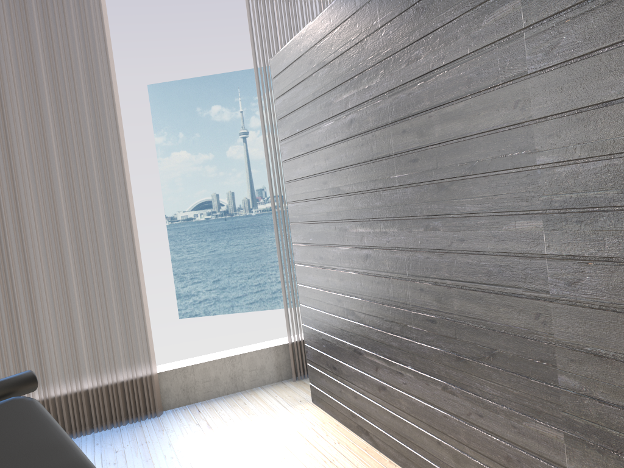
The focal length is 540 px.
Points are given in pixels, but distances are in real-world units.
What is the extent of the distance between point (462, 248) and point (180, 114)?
33385 mm

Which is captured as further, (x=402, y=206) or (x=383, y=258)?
(x=383, y=258)

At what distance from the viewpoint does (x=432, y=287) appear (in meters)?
2.04

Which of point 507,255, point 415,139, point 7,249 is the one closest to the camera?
point 507,255

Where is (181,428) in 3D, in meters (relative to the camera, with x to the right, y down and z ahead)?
(-0.78, 1.17, 3.24)

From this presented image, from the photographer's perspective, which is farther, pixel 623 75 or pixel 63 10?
pixel 63 10

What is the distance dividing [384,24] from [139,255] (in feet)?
7.09

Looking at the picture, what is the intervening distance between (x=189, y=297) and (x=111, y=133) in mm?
31605

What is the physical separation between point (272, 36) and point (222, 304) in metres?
31.0

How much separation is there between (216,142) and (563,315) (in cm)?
3279

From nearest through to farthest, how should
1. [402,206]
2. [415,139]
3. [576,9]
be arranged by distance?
[576,9] < [415,139] < [402,206]

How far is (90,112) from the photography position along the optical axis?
3.32 meters

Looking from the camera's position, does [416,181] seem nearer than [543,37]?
No

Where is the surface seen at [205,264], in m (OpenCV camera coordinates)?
(-6.63, 1.92, 33.71)

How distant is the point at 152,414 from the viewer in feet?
11.4

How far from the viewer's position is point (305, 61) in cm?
282

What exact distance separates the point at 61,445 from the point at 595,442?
1.63 meters

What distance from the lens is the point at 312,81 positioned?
109 inches

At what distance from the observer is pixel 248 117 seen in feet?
108

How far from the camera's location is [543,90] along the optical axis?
1.46 metres

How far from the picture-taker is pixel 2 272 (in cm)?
313

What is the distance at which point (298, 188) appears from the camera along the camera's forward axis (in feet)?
10.3

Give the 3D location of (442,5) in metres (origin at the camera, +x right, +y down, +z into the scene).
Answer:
(0.43, -0.75, 1.78)
